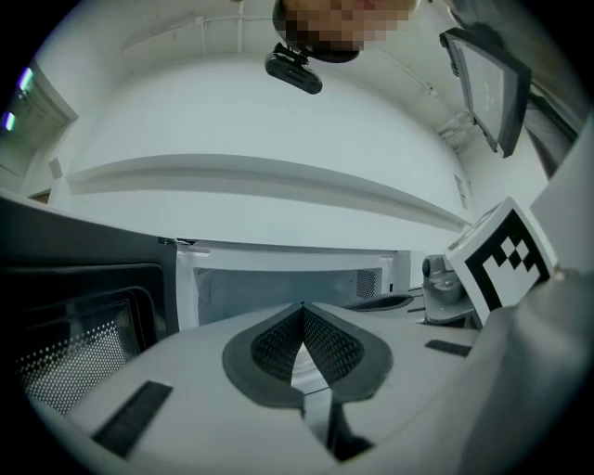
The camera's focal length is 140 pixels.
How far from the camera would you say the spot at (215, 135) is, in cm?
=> 57.3 cm.
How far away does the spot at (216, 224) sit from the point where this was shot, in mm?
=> 662 mm.
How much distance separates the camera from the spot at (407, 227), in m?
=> 1.000 m.
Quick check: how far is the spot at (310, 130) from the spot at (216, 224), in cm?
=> 75.8 cm.
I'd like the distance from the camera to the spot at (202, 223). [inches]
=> 25.4 in.
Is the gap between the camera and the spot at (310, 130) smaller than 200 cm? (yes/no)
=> Yes.
